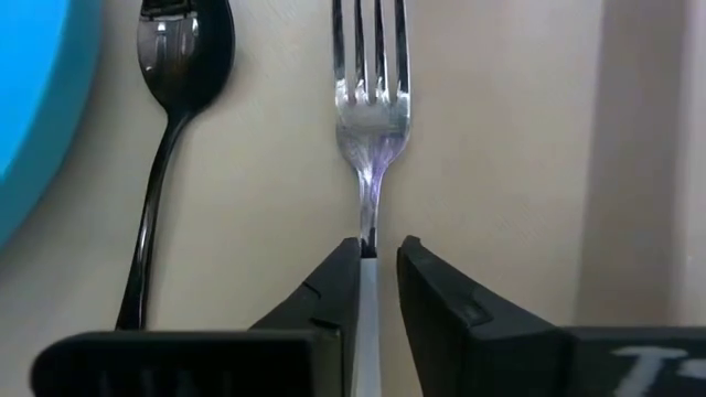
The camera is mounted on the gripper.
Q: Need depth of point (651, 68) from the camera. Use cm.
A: ~11.3 cm
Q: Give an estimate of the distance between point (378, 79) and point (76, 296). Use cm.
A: ~13.6 cm
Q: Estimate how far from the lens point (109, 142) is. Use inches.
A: ~5.6 in
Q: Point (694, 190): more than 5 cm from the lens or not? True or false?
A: true
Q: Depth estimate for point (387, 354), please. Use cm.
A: ~11.2 cm
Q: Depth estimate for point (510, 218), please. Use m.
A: ~0.113 m
